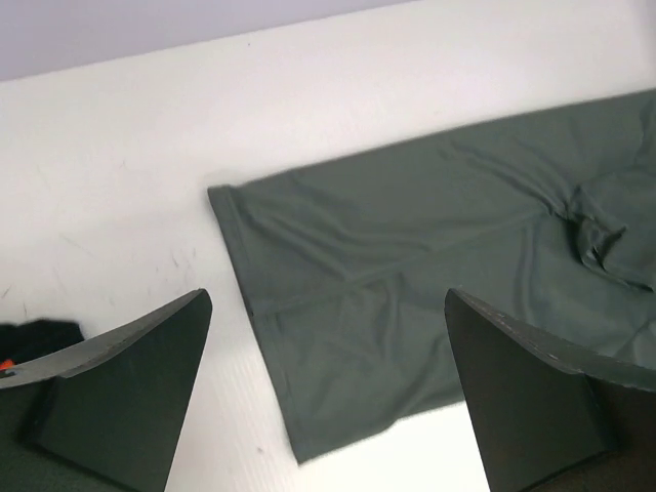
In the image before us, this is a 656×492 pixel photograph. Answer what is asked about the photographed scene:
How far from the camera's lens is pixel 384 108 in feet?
1.48

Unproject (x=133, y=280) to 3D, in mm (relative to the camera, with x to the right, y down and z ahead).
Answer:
(-194, 28, 395)

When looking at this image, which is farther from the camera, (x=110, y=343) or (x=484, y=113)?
(x=484, y=113)

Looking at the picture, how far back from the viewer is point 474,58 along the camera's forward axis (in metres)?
0.47

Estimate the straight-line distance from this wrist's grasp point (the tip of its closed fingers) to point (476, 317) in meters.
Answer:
0.05

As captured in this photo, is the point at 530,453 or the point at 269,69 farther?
the point at 269,69

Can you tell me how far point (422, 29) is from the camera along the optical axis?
47.0 cm

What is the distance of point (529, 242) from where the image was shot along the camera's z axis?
1.474 ft

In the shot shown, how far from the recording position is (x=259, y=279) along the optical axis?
1.334ft

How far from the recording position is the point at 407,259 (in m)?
0.43

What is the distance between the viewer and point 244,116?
1.410 feet

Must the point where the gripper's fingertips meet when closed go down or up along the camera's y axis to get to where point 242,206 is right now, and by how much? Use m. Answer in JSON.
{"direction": "up", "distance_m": 0.064}

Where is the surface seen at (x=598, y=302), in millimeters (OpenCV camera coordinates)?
(304, 57, 452)

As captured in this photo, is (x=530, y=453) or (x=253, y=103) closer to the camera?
(x=530, y=453)

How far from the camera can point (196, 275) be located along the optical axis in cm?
40.3

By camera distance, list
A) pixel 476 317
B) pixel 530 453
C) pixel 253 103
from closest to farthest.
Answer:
pixel 530 453
pixel 476 317
pixel 253 103

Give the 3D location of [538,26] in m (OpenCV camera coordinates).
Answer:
(0.256, -0.279, 0.490)

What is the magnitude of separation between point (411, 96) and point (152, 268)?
1.105ft

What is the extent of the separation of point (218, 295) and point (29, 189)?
214 mm

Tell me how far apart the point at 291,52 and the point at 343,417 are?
1.296ft

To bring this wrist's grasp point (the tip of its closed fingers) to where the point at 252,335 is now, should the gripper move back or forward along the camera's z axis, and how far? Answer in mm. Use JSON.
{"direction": "forward", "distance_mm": 254}

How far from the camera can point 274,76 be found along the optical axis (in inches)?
17.32

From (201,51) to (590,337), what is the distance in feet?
1.75

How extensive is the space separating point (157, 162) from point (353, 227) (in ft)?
0.70

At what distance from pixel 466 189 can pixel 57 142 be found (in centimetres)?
43.1

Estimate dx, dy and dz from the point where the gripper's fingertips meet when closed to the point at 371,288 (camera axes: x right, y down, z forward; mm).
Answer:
(44, 20, 271)

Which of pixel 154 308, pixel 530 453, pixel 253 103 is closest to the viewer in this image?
pixel 530 453
